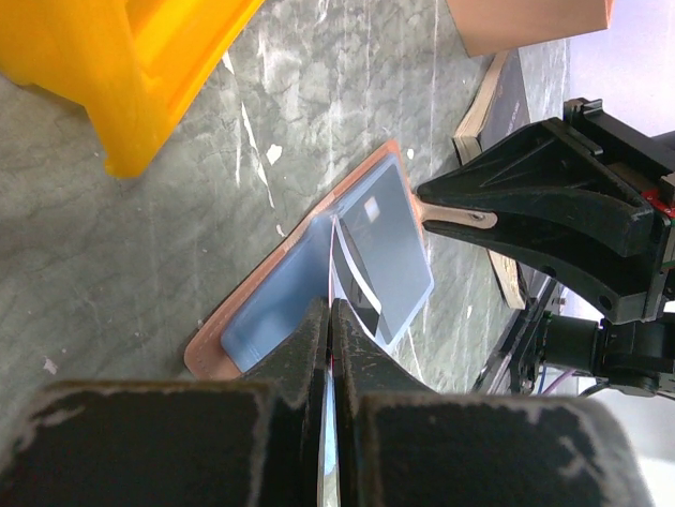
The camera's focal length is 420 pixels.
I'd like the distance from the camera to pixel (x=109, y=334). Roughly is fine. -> roughly 12 cm
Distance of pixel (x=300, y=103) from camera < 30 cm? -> yes
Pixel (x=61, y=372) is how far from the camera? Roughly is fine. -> roughly 12 cm
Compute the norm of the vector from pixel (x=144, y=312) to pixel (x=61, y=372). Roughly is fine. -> roughly 3 cm
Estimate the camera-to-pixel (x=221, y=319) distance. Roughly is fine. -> roughly 15 cm
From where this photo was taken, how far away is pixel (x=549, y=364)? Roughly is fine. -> roughly 52 cm
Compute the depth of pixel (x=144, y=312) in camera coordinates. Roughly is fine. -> roughly 13 cm
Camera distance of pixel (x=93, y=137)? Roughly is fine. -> roughly 12 cm
